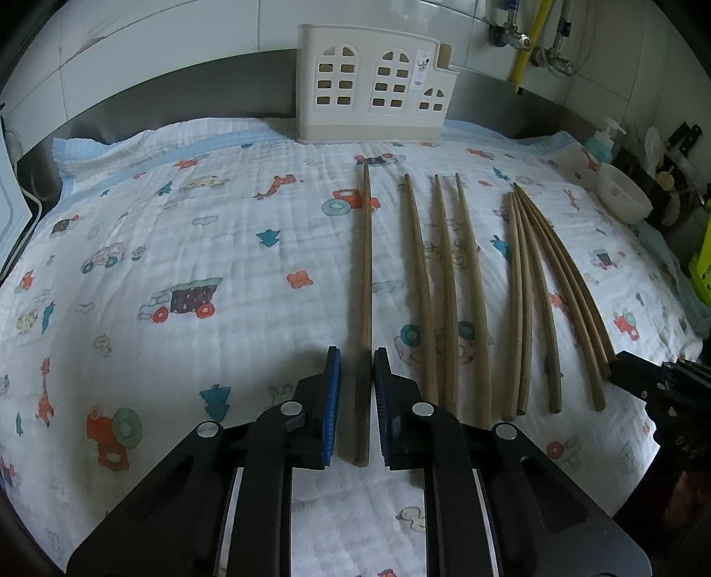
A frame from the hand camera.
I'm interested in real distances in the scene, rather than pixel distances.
Q: What's the spatial distance between point (177, 253) and point (365, 93)?
A: About 24.2 cm apart.
Q: Is point (367, 422) farther from the camera than point (365, 93)? Write 1 for yes and 0 for no.
A: 0
Q: Tell me the distance from the viewpoint to point (177, 253).
A: 15.9 cm, roughly.
Q: In this picture, how far from the camera is point (546, 445)?
A: The camera is 10.0 cm from point (546, 445).
